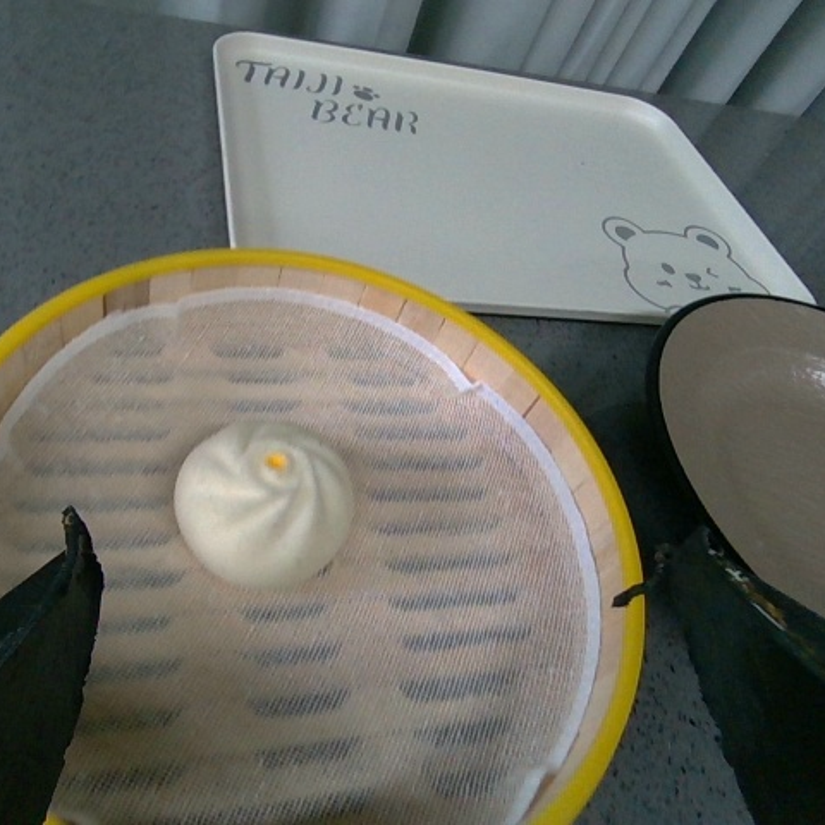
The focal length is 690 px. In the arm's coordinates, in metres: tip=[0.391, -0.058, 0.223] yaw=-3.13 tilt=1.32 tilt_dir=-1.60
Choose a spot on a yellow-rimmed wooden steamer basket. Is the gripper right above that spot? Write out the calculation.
Yellow-rimmed wooden steamer basket: at (420, 660)
Where the gripper would land: (273, 803)
Gap right in the image ≈ 0.044 m
Gap up in the image ≈ 0.043 m
Image right, in the arm's axes = (cos(yaw), sin(yaw)) = (cos(-3.13), sin(-3.13)) = (-1.000, -0.012)
Image up, in the arm's axes = (-sin(yaw), cos(yaw)) = (0.012, -1.000)
Move = gap right × image right + gap up × image up = 0.044 × (-1.000, -0.012) + 0.043 × (0.012, -1.000) = (-0.043, -0.044) m
Goal = tip + move = (0.391, -0.058) + (-0.043, -0.044) = (0.348, -0.102) m
Length of the move = √((-0.043)² + (-0.044)²) = 0.062 m
Lined up (within 0.02 m)? 0.062 ≥ 0.02, so no
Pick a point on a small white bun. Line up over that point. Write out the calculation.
Small white bun: at (263, 494)
Where the gripper would land: (273, 803)
Gap right in the image ≈ -0.012 m
Gap up in the image ≈ 0.071 m
Image right, in the arm's axes = (cos(yaw), sin(yaw)) = (cos(-3.13), sin(-3.13)) = (-1.000, -0.012)
Image up, in the arm's axes = (-sin(yaw), cos(yaw)) = (0.012, -1.000)
Move = gap right × image right + gap up × image up = -0.012 × (-1.000, -0.012) + 0.071 × (0.012, -1.000) = (0.013, -0.071) m
Goal = tip + move = (0.391, -0.058) + (0.013, -0.071) = (0.404, -0.129) m
Length of the move = √(0.013² + (-0.071)²) = 0.072 m
Lined up to begin with (within 0.02 m)? 0.072 ≥ 0.02, so no
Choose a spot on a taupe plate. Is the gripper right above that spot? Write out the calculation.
Taupe plate: at (757, 378)
Where the gripper would land: (273, 803)
Gap right in the image ≈ 0.236 m
Gap up in the image ≈ 0.206 m
Image right, in the arm's axes = (cos(yaw), sin(yaw)) = (cos(-3.13), sin(-3.13)) = (-1.000, -0.012)
Image up, in the arm's axes = (-sin(yaw), cos(yaw)) = (0.012, -1.000)
Move = gap right × image right + gap up × image up = 0.236 × (-1.000, -0.012) + 0.206 × (0.012, -1.000) = (-0.234, -0.209) m
Goal = tip + move = (0.391, -0.058) + (-0.234, -0.209) = (0.157, -0.267) m
Length of the move = √((-0.234)² + (-0.209)²) = 0.314 m
Lined up (within 0.02 m)? 0.314 ≥ 0.02, so no
